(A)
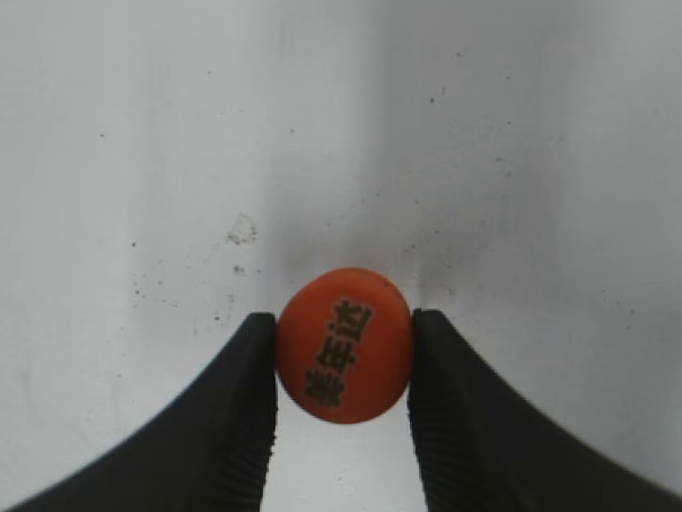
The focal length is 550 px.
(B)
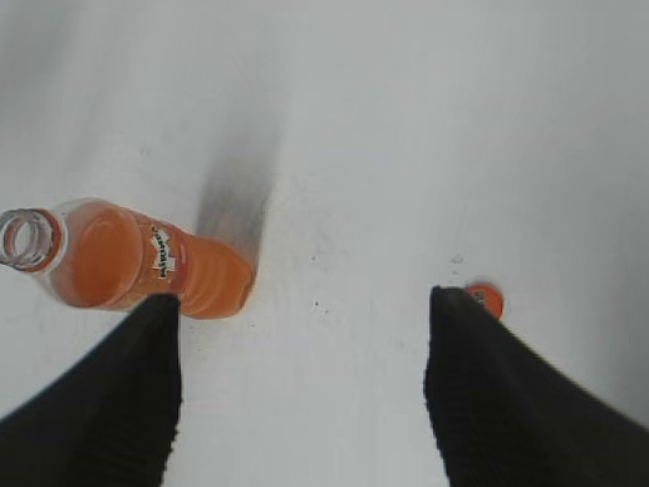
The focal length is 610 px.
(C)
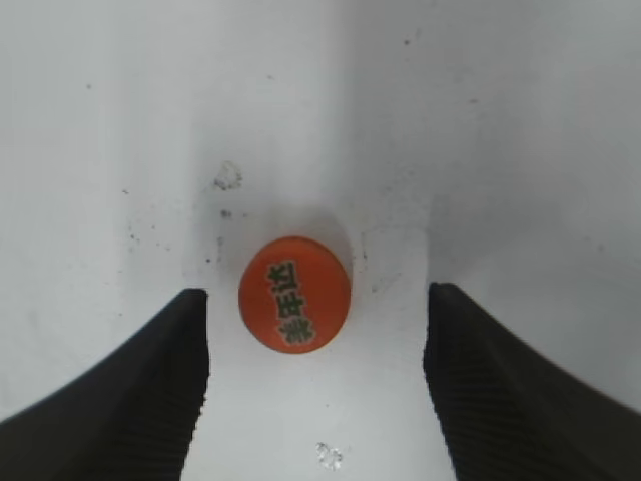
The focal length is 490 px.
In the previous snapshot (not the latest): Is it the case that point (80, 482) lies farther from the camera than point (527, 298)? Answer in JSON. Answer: {"value": false}
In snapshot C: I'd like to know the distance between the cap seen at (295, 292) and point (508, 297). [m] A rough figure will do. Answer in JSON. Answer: {"value_m": 0.06}
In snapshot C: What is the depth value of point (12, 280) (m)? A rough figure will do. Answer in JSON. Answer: {"value_m": 0.15}
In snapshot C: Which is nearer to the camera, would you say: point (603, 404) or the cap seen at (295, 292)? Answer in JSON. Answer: {"value": "point (603, 404)"}
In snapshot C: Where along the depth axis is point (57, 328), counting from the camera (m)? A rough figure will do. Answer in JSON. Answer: {"value_m": 0.15}
